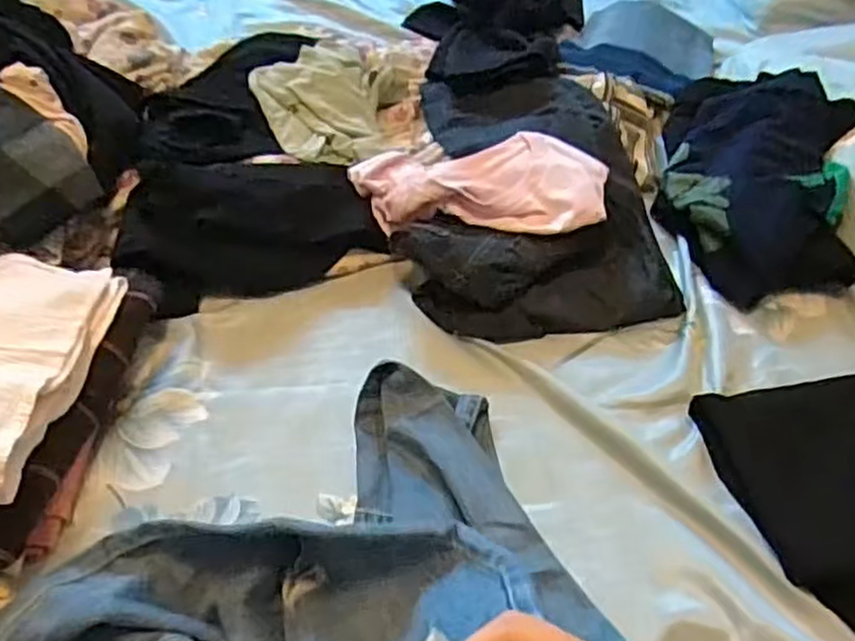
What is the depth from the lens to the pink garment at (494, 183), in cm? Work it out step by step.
Opposite edges: (347, 174), (609, 173)
Physical size parallel to the image plane: about 32.2 cm
Size in pixels = sqrt((609 - 347)^2 + (174 - 173)^2) = 262 px
Focal length: about 750 px
Distance = focal length * physical size / size in pixels = 750 * 32.2 / 262 = 92.2 cm
